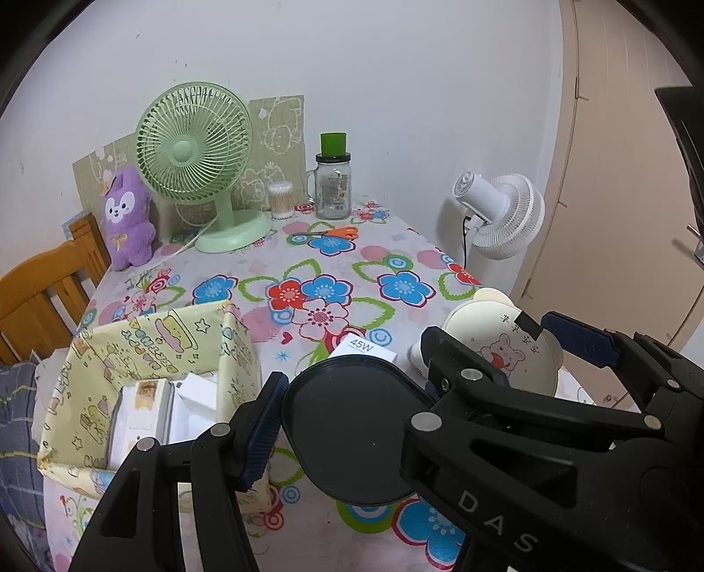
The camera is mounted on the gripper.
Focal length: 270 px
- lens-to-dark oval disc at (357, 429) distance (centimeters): 10.1
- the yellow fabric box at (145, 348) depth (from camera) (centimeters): 20.2
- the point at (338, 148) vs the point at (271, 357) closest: point at (271, 357)
